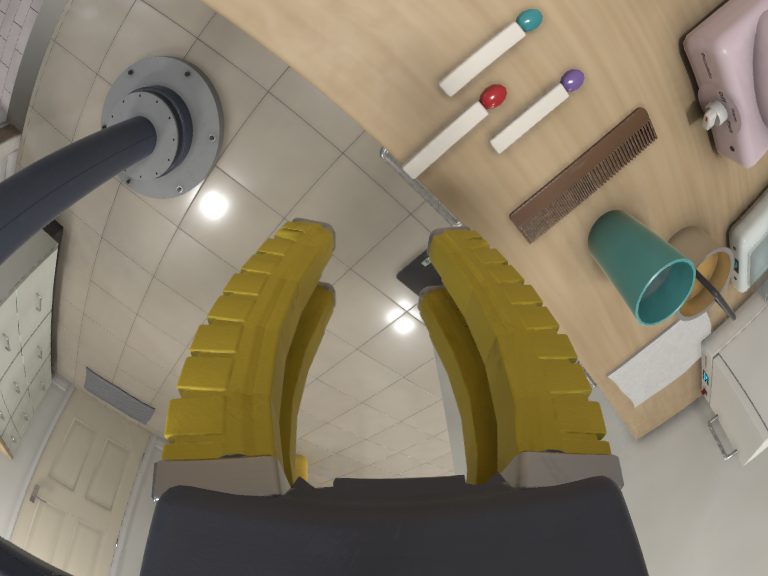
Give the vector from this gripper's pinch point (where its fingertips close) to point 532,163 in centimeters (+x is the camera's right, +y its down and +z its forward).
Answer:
(12.7, -9.9, 11.0)

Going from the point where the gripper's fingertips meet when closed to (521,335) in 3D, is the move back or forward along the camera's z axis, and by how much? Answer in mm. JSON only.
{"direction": "back", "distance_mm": 59}

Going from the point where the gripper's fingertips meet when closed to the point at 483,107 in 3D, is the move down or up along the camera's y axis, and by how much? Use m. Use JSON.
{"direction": "up", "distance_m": 0.128}

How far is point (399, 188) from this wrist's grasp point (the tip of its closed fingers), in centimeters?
108.2

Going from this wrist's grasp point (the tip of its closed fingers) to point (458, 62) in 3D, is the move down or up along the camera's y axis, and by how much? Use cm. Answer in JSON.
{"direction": "up", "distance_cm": 15.9}

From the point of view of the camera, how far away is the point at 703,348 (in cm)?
41.5

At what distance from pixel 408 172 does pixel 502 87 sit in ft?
0.328

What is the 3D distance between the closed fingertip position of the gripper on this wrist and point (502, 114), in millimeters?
181

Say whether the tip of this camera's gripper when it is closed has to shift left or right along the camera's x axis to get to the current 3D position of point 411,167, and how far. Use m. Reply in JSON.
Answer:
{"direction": "right", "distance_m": 0.023}

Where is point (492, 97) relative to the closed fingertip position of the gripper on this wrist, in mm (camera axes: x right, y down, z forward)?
(82, -134, 70)

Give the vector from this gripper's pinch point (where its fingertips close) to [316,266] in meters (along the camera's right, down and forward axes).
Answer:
(-0.022, -0.001, -0.029)

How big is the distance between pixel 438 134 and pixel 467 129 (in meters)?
0.023

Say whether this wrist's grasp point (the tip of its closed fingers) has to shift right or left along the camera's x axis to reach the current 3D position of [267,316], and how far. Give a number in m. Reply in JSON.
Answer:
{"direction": "left", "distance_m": 0.029}

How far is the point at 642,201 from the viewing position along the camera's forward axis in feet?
0.899

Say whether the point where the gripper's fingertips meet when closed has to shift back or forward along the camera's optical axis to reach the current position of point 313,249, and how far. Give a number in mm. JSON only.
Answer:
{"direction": "back", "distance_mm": 29}

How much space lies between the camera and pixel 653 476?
1.859 ft

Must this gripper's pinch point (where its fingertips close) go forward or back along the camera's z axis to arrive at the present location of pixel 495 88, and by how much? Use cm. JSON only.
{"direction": "forward", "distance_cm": 6.7}

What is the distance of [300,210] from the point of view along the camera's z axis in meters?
1.205

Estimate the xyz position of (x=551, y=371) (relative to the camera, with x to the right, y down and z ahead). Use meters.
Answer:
(0.042, 0.021, 0.077)

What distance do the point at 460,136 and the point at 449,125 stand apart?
0.012 meters
